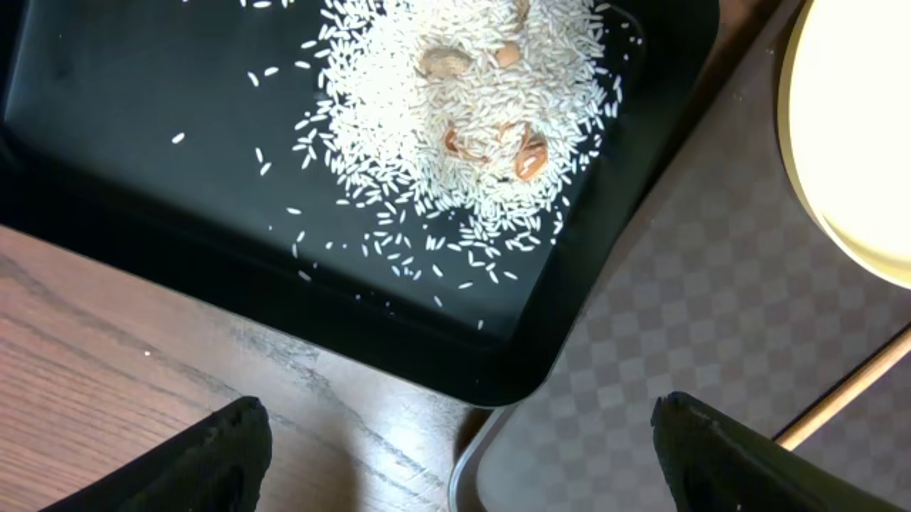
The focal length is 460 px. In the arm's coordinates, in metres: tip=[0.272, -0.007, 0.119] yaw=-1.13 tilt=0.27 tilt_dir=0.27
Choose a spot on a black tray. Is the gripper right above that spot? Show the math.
Black tray: at (124, 70)
Going straight down, the gripper lands at: (444, 279)
Error right in the picture ≈ -0.138 m
Error up in the picture ≈ 0.092 m
Picture right, in the arm's axes = (cos(yaw), sin(yaw)) = (cos(-1.13), sin(-1.13)) = (0.427, -0.904)
Picture up, in the arm's axes = (-sin(yaw), cos(yaw)) = (0.904, 0.427)
Move = error right × picture right + error up × picture up = -0.138 × (0.427, -0.904) + 0.092 × (0.904, 0.427) = (0.024, 0.164) m
Target = tip + move = (0.272, -0.007) + (0.024, 0.164) = (0.296, 0.157) m
Length of the move = √(0.024² + 0.164²) = 0.166 m
Lined up (within 0.02 m)? 0.166 ≥ 0.02, so no
